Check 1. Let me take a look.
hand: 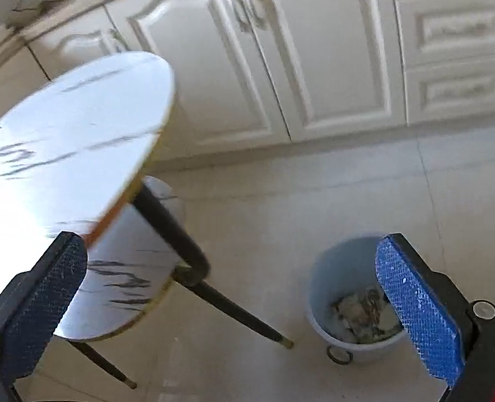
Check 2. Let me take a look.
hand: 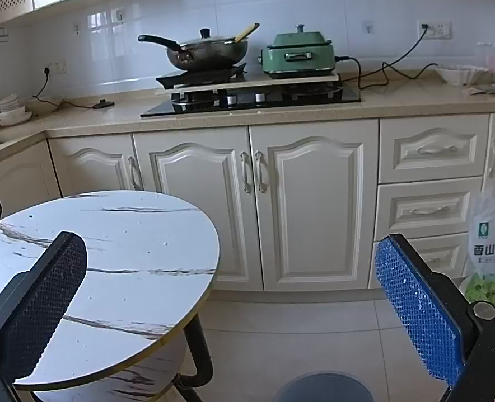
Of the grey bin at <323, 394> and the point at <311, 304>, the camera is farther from the point at <311, 304>.
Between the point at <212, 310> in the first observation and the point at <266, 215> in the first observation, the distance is 13.7 in.
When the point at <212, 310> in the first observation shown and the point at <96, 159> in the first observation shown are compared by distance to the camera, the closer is the point at <96, 159> in the first observation shown.
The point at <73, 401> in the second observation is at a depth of 19.2 in.
